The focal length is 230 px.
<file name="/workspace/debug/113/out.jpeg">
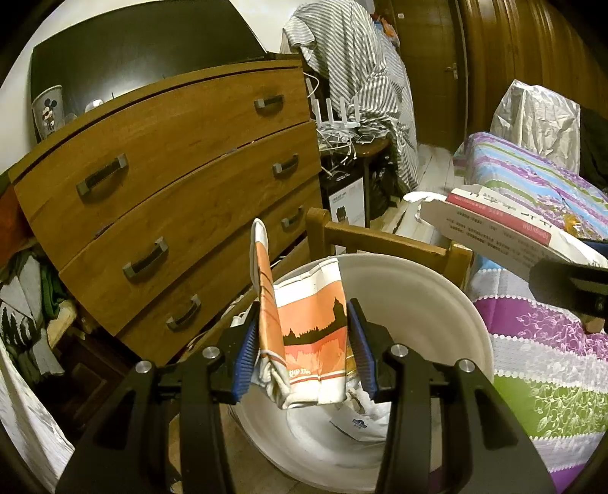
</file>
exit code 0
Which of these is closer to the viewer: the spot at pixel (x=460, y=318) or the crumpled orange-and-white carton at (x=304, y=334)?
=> the crumpled orange-and-white carton at (x=304, y=334)
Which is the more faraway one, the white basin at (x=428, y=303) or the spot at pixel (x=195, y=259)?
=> the spot at pixel (x=195, y=259)
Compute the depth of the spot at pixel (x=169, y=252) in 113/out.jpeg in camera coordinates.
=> approximately 16.6 inches
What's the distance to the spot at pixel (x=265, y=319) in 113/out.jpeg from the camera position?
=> approximately 3.3 inches
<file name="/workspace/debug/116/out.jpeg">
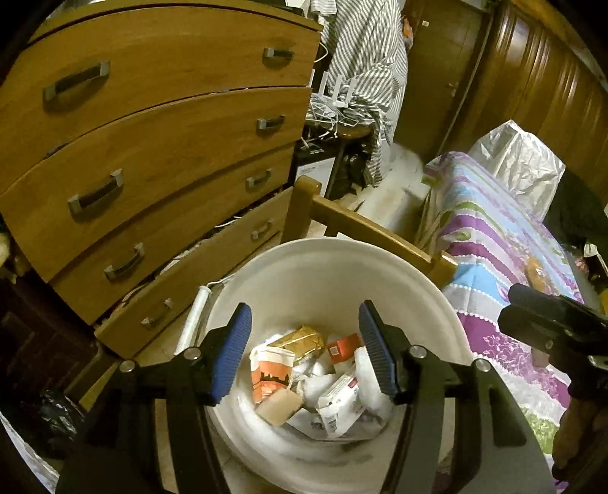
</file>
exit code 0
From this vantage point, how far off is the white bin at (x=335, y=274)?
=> approximately 10.5 inches
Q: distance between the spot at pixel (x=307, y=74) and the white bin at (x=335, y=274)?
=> approximately 23.4 inches
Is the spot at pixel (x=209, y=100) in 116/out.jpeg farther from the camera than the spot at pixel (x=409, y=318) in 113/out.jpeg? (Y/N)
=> Y
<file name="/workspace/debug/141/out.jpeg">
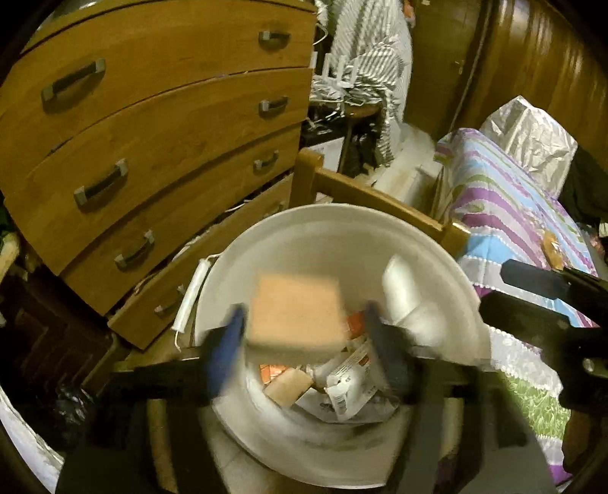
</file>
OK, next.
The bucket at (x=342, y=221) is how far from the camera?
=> approximately 9.4 inches
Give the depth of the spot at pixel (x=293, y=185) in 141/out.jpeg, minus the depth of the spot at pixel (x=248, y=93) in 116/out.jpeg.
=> -3.6 inches
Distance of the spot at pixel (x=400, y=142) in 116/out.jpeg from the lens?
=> approximately 88.1 inches
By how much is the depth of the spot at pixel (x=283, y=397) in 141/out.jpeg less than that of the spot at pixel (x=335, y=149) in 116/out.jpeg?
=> 26.0 inches
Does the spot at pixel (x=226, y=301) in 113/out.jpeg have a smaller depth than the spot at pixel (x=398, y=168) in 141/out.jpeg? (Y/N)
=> Y
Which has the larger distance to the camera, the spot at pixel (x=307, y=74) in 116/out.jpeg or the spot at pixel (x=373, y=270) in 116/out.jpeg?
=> the spot at pixel (x=307, y=74) in 116/out.jpeg
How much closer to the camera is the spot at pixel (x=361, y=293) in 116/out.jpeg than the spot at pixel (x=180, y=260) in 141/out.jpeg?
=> 9.8 inches
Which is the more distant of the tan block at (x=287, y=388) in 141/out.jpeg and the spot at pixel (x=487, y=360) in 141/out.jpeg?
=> the tan block at (x=287, y=388) in 141/out.jpeg
